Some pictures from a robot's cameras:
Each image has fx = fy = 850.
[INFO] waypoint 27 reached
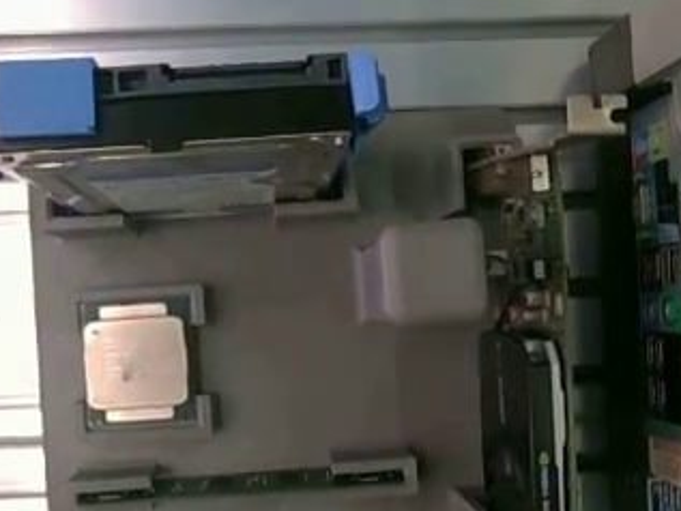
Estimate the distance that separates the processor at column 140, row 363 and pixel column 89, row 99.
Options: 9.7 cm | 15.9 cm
15.9 cm
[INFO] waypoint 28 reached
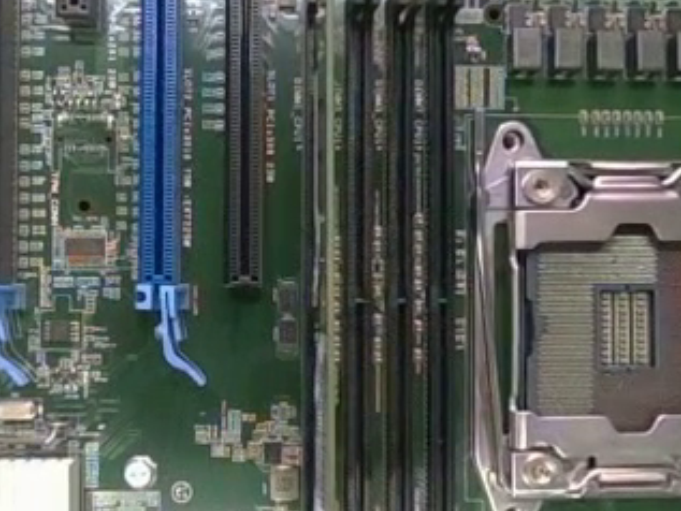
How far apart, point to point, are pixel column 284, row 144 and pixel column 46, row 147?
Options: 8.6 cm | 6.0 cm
6.0 cm
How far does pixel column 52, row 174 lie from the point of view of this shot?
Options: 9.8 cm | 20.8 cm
20.8 cm
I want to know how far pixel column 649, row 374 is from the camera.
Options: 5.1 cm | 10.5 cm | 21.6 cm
21.6 cm
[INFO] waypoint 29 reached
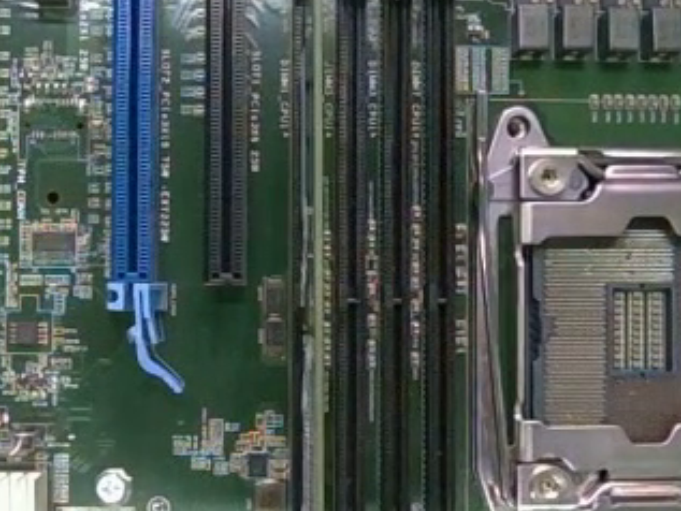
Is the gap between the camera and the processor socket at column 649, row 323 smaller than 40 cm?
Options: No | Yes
Yes
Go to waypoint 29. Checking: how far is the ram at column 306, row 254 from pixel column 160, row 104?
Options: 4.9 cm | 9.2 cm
4.9 cm
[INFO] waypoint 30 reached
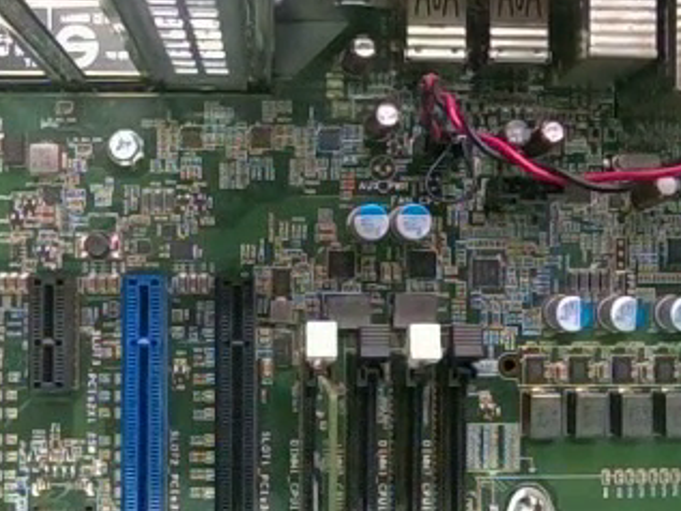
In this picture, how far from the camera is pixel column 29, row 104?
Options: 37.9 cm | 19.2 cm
19.2 cm
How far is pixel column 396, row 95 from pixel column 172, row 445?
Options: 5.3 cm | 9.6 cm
9.6 cm
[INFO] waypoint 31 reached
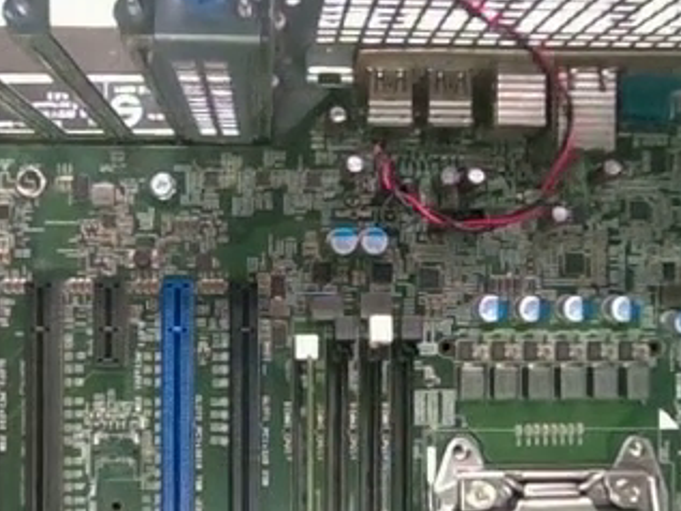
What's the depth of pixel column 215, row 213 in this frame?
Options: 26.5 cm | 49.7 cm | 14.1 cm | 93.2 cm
26.5 cm
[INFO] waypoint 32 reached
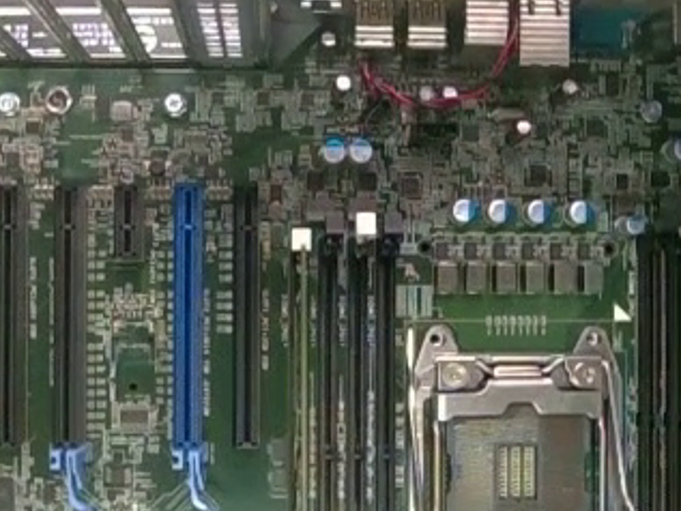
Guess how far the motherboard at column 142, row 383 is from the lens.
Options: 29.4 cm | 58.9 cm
29.4 cm
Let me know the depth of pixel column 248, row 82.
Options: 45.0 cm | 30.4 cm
30.4 cm
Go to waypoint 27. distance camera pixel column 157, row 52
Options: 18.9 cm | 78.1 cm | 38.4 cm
38.4 cm
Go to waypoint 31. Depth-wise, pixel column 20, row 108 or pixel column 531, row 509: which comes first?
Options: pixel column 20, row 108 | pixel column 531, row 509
pixel column 20, row 108
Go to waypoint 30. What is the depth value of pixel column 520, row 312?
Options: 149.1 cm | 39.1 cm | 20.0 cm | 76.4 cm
20.0 cm
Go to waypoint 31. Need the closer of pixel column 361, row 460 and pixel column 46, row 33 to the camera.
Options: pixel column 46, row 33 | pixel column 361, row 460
pixel column 46, row 33
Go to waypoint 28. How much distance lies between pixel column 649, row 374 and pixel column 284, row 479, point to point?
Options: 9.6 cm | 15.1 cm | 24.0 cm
9.6 cm
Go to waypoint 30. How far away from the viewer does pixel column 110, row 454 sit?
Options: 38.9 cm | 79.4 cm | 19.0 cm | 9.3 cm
19.0 cm
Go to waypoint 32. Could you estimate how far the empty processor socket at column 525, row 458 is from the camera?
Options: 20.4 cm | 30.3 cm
30.3 cm
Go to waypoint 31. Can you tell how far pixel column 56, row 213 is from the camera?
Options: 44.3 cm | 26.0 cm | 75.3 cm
26.0 cm
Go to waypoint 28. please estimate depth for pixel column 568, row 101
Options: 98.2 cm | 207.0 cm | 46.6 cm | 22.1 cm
22.1 cm
